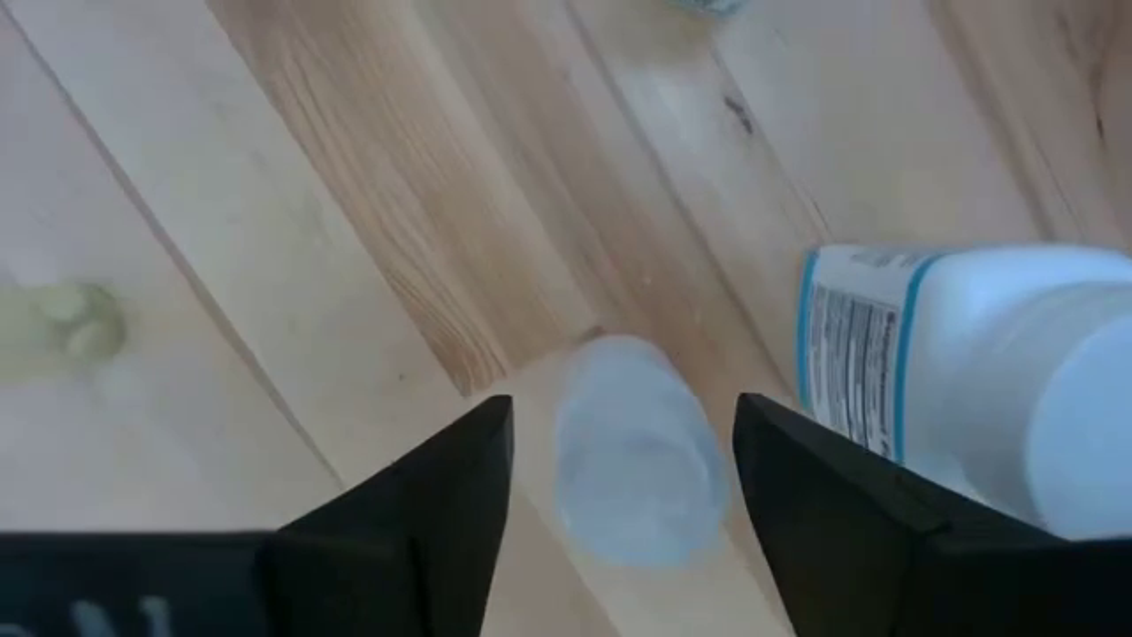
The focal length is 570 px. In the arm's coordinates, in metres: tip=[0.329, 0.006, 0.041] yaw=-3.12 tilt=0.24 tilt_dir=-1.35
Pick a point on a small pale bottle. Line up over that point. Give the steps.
Small pale bottle: at (632, 450)
Going straight down, the gripper lands at: (630, 421)
Gap right in the picture ≈ 0.000 m
Gap up in the picture ≈ -0.003 m
Picture right, in the arm's axes = (cos(yaw), sin(yaw)) = (cos(-3.12), sin(-3.12)) = (-1.000, -0.022)
Picture up, in the arm's axes = (-sin(yaw), cos(yaw)) = (0.022, -1.000)
Move = gap right × picture right + gap up × picture up = 0.000 × (-1.000, -0.022) + (-0.003) × (0.022, -1.000) = (0.000, 0.003) m
New position = tip + move = (0.329, 0.006) + (0.000, 0.003) = (0.329, 0.009) m
Distance to move = √(0.000² + 0.003²) = 0.003 m
Lined up already (within 0.02 m)? 0.003 < 0.02, so yes
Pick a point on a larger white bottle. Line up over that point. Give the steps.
Larger white bottle: at (982, 379)
Going straight down, the gripper lands at: (630, 421)
Gap right in the picture ≈ 0.051 m
Gap up in the picture ≈ 0.013 m
Picture right, in the arm's axes = (cos(yaw), sin(yaw)) = (cos(-3.12), sin(-3.12)) = (-1.000, -0.022)
Picture up, in the arm's axes = (-sin(yaw), cos(yaw)) = (0.022, -1.000)
Move = gap right × picture right + gap up × picture up = 0.051 × (-1.000, -0.022) + 0.013 × (0.022, -1.000) = (-0.051, -0.014) m
New position = tip + move = (0.329, 0.006) + (-0.051, -0.014) = (0.278, -0.008) m
Distance to move = √((-0.051)² + (-0.014)²) = 0.053 m
Lined up already (within 0.02 m)? 0.053 ≥ 0.02, so no
